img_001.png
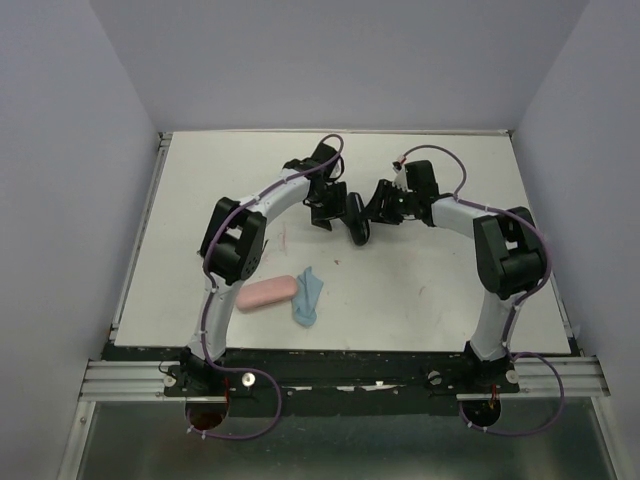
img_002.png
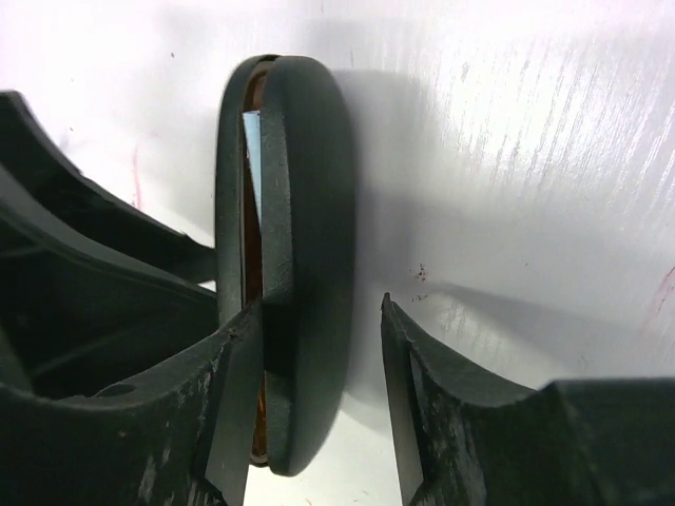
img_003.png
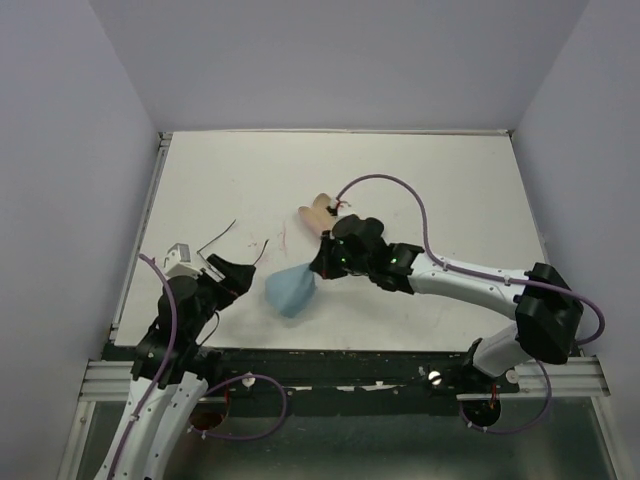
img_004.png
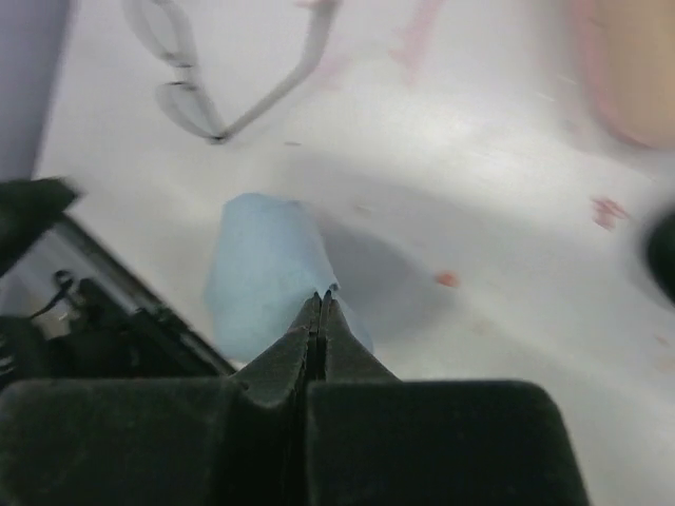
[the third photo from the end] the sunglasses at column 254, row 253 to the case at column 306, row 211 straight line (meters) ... 0.024
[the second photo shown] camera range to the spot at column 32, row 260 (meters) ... 0.124
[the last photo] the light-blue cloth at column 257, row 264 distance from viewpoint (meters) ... 0.191
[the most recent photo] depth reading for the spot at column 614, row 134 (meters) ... 0.211
